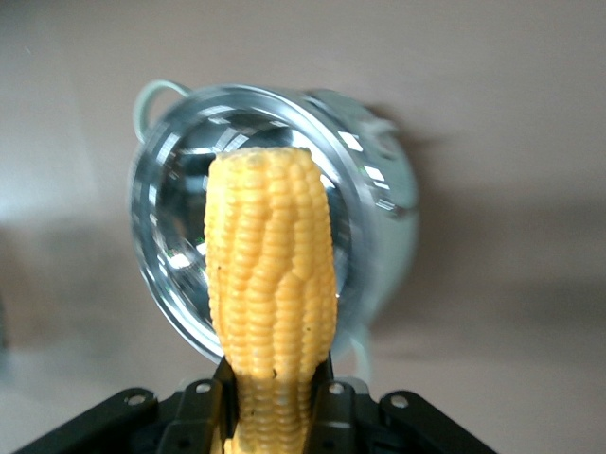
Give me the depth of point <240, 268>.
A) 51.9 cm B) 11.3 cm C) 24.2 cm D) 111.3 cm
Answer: B
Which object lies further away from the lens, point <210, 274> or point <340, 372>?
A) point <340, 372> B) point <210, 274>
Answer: A
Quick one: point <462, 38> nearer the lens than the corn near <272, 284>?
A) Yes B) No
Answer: B
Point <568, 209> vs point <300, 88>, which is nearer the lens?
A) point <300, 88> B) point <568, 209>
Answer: B
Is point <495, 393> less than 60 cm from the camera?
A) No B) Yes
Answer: B
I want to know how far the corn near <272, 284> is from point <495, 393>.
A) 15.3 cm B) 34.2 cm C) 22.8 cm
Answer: B
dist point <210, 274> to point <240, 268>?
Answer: 1.4 cm
